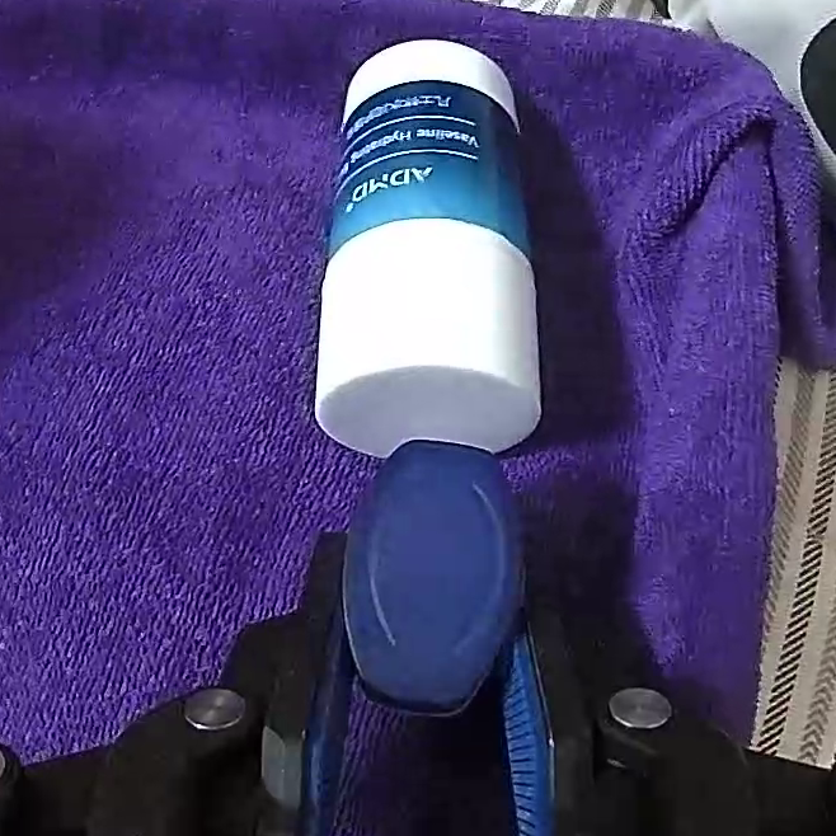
Q1. A caption banner slides in from one edge of the photo. From which edge, top or bottom, must it come to cover the blue cap located at (432, 588) before the white bottle located at (427, 247)?
1) bottom
2) top
A1. 1

Q2. After rotating the image 180 degrees, would the blue cap located at (432, 588) be shown higher than the white bottle located at (427, 247)?
1) yes
2) no
A2. 1

